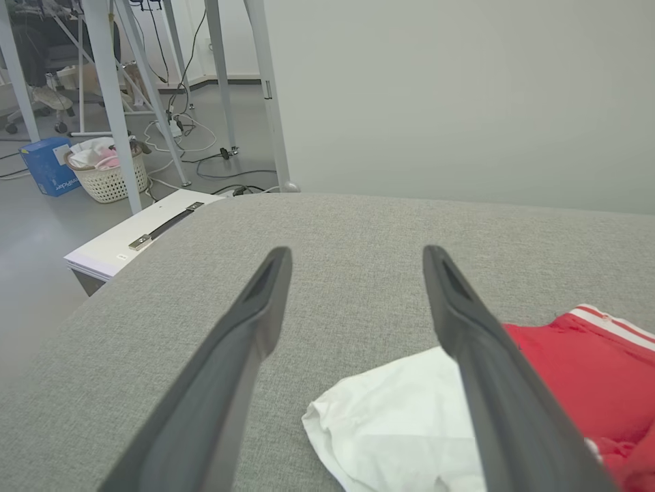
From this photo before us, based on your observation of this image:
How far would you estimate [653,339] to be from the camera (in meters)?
0.209

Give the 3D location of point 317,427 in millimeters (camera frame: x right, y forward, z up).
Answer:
(-6, 198, -106)

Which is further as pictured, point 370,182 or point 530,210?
point 370,182

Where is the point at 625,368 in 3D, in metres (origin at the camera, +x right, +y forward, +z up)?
(0.186, 0.195, -0.077)

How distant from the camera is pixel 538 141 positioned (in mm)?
530

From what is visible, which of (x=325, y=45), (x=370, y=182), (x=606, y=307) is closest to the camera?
(x=606, y=307)

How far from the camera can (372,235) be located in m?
0.346

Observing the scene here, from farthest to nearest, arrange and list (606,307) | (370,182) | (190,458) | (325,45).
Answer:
(370,182)
(325,45)
(606,307)
(190,458)

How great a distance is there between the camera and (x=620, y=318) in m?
0.232

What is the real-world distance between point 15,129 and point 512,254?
9.779 ft

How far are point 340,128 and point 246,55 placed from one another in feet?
8.131

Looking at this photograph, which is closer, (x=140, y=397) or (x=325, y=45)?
(x=140, y=397)

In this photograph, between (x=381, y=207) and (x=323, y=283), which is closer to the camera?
(x=323, y=283)

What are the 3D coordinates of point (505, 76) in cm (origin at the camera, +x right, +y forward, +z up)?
(27.6, 49.0, 26.3)

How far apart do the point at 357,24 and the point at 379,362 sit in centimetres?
51.7

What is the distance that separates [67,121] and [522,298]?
270.9cm

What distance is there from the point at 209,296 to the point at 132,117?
249.6cm

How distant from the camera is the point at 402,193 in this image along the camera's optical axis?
26.33 inches

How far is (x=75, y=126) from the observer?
81.18 inches

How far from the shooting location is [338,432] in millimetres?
192

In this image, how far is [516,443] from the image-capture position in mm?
55

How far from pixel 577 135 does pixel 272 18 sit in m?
0.540

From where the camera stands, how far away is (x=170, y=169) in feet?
4.838
